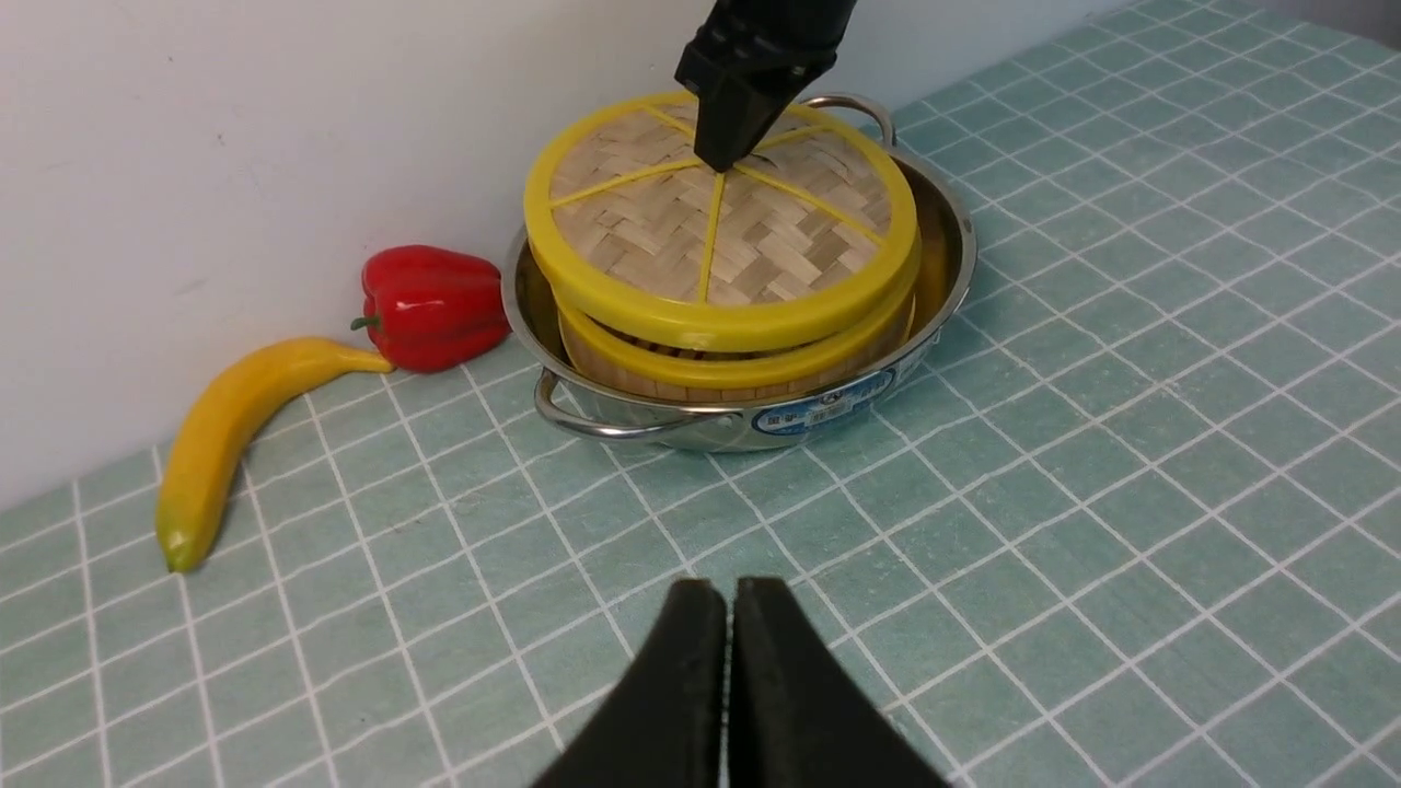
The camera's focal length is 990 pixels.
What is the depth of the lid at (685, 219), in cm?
53.9
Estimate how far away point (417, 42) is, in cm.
56.6
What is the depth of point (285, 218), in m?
0.583
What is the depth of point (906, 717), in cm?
43.6
